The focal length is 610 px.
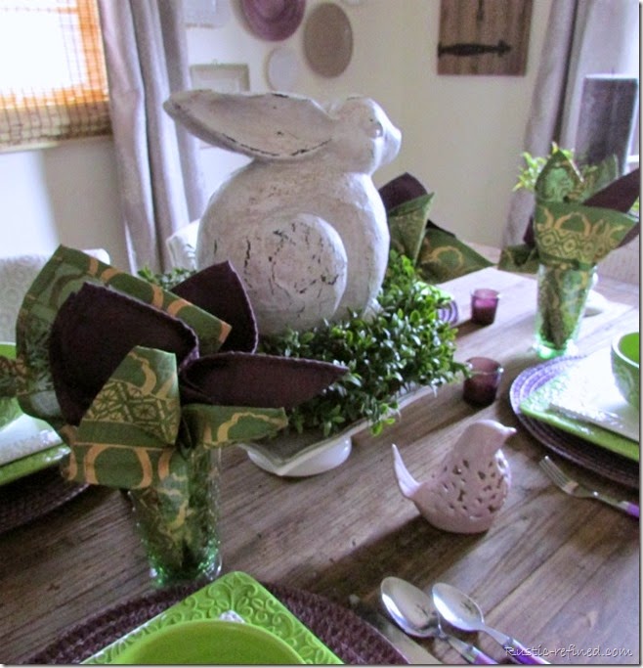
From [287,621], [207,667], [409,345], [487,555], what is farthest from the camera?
[409,345]

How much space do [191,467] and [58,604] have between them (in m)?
0.18

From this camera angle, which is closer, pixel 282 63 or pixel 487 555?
pixel 487 555

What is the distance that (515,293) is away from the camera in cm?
112

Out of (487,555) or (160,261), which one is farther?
(160,261)

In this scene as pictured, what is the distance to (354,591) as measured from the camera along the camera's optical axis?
1.68 feet

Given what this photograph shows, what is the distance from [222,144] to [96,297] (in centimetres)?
28

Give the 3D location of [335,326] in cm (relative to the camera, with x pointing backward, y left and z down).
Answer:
(-67, -2, -1)

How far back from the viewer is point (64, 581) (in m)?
0.52

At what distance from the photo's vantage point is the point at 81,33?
70.7 inches

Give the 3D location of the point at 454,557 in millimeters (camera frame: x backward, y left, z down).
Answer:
(-547, -119, 199)

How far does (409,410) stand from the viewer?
769 mm

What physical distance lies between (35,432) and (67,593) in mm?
215

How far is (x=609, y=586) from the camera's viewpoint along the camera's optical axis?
0.51m

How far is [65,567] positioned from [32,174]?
5.27ft

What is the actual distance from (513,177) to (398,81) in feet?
2.33

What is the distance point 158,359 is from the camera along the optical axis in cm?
38

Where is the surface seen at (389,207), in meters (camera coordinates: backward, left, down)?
(-0.84, -0.09, -0.17)

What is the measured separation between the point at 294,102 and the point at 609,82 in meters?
0.60

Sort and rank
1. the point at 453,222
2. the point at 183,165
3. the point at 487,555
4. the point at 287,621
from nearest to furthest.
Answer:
the point at 287,621
the point at 487,555
the point at 183,165
the point at 453,222

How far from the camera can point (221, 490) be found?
0.63 m

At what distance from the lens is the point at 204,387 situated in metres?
0.42

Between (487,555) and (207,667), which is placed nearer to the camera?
(207,667)
